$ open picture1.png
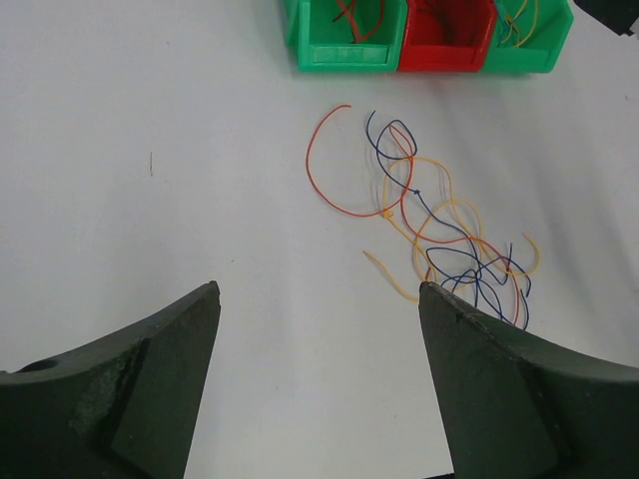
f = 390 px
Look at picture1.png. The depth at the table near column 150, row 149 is 38.2 cm.
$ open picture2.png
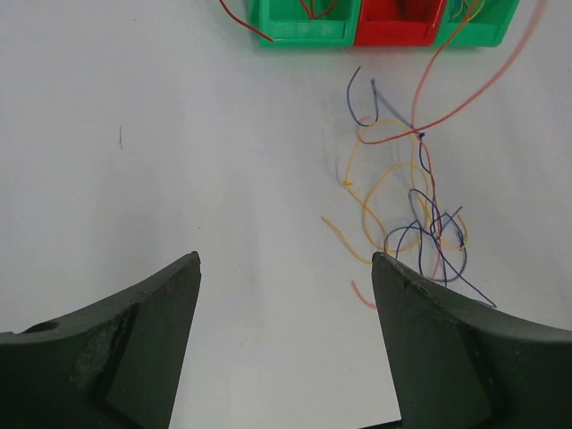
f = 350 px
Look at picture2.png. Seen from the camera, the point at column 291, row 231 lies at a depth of 38.3 cm.
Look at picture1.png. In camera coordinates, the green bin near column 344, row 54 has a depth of 43.1 cm.
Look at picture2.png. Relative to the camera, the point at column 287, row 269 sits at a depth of 37.3 cm.
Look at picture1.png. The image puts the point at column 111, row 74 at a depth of 39.2 cm.
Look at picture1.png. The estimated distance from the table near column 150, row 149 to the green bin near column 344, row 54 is 23.1 cm.
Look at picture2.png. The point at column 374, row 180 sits 42.6 cm from the camera.
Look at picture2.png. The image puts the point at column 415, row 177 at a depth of 44.3 cm.
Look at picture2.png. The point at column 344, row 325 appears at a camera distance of 37.6 cm.
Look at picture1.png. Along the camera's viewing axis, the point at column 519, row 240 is 47.0 cm out.
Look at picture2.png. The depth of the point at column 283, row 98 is 41.8 cm.
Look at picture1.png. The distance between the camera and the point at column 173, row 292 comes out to 35.2 cm.
